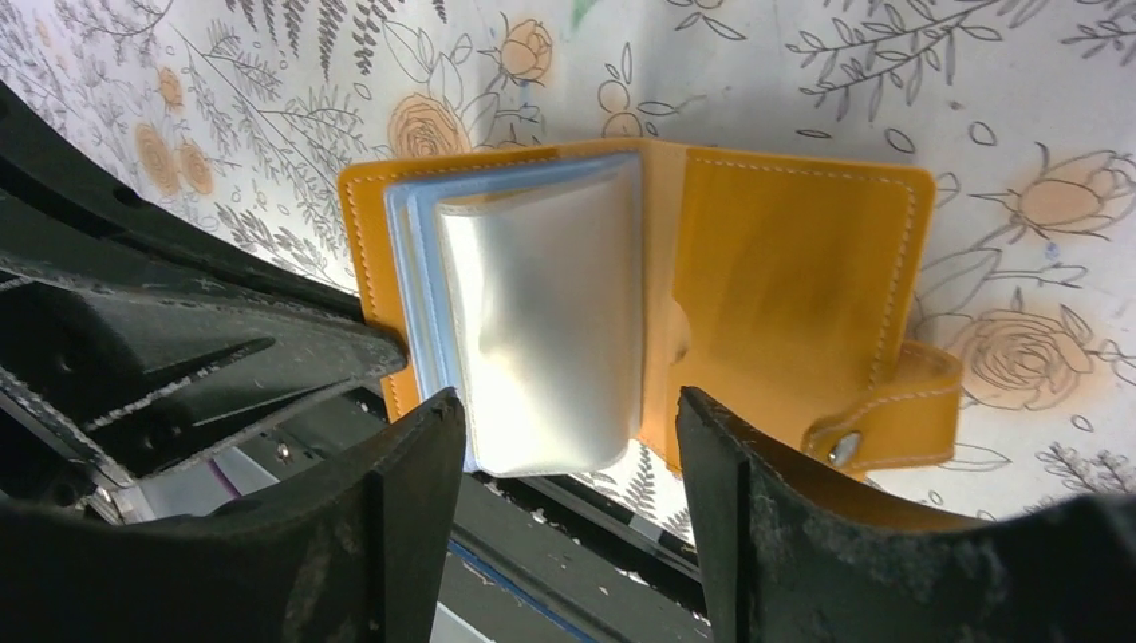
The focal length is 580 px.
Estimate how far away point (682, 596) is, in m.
0.234
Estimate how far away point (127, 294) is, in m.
0.133
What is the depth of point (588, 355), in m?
0.160
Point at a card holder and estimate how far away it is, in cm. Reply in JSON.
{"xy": [783, 235], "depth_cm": 13.8}
